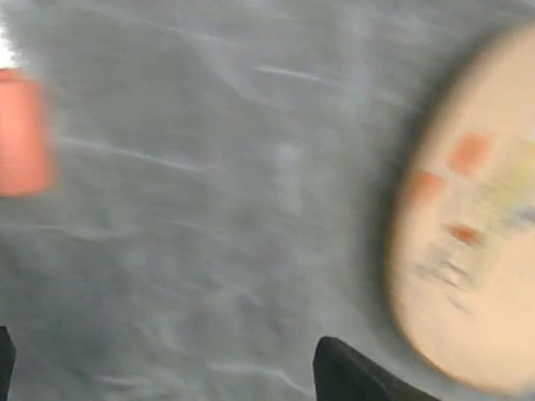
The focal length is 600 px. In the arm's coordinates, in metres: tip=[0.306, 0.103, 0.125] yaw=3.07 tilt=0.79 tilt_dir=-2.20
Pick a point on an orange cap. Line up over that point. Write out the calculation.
Orange cap: pixel (11, 109)
Where the gripper would land: (48, 264)
Offset right in the image: about -0.014 m
Offset up in the image: about 0.061 m
Image right, in the arm's axes = (cos(yaw), sin(yaw)) = (cos(3.07), sin(3.07)) = (-0.997, 0.072)
Image up, in the arm's axes = (-sin(yaw), cos(yaw)) = (-0.072, -0.997)
Move = offset right * image right + offset up * image up = -0.014 * (-0.997, 0.072) + 0.061 * (-0.072, -0.997) = (0.010, -0.062) m
Goal = tip + move = (0.306, 0.103) + (0.010, -0.062) = (0.316, 0.041) m
Length of the move = sqrt(0.010^2 + (-0.062)^2) = 0.063 m
Lined up before moving (within 0.02 m)? 0.063 >= 0.02, so no
